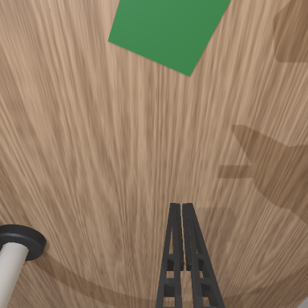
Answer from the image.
(1) What is the true 3D distance from the spot at pixel (224,87) to the tile at (166,30)?
[A] 4.9 centimetres [B] 8.7 centimetres
Solution: B
(2) Give me the range from the camera to the tile at (166,30).
[A] 23.9 centimetres [B] 12.8 centimetres [C] 44.5 centimetres
Solution: A
(3) How far does the spot at pixel (5,91) sit from the spot at pixel (117,186)?
[A] 18.5 centimetres [B] 38.8 centimetres
Solution: A
(4) Not the pixel distance, the real one: how far is the spot at pixel (171,143) from the spot at pixel (304,59)?
[A] 17.0 centimetres [B] 8.7 centimetres
Solution: A
(5) the spot at pixel (224,87) further than 50 centimetres from cam
[A] Yes [B] No
Solution: B
(6) please estimate depth for the spot at pixel (58,46)
[A] 2.7 centimetres [B] 25.3 centimetres [C] 5.6 centimetres [D] 11.9 centimetres
Solution: B
